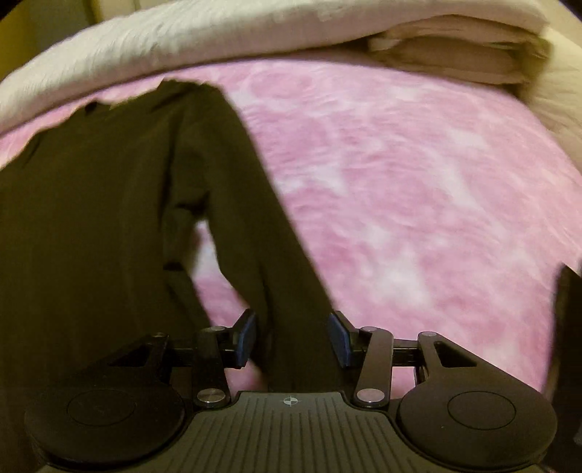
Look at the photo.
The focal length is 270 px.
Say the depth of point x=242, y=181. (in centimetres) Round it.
Approximately 23 cm.
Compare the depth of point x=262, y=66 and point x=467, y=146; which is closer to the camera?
Point x=467, y=146 is closer.
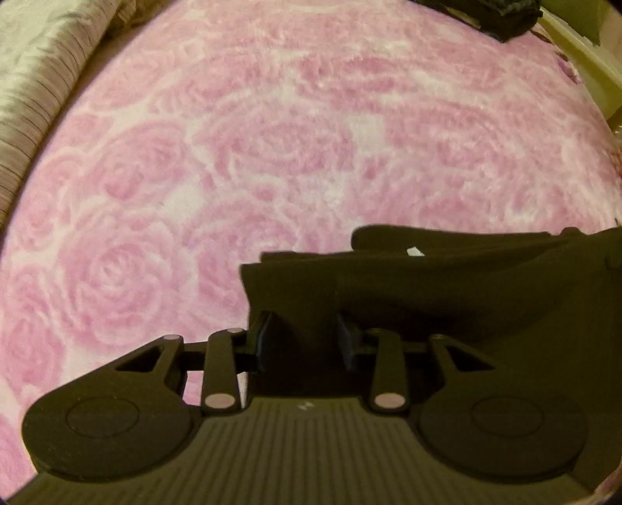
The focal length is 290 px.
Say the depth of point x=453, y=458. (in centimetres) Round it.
Approximately 4 cm.
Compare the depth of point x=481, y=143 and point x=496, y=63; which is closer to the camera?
Point x=481, y=143 is closer.
